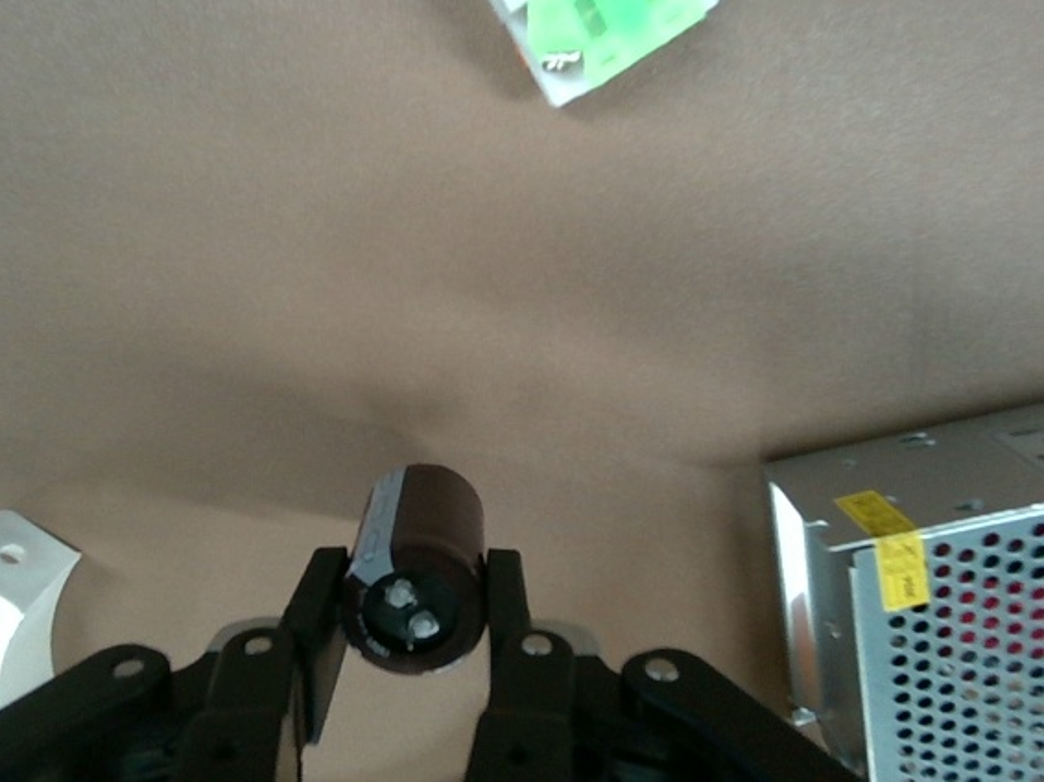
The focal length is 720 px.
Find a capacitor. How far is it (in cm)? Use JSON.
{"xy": [415, 570], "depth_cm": 13.9}
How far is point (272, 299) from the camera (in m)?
0.180
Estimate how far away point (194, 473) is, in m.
0.197
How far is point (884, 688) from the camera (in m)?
0.173
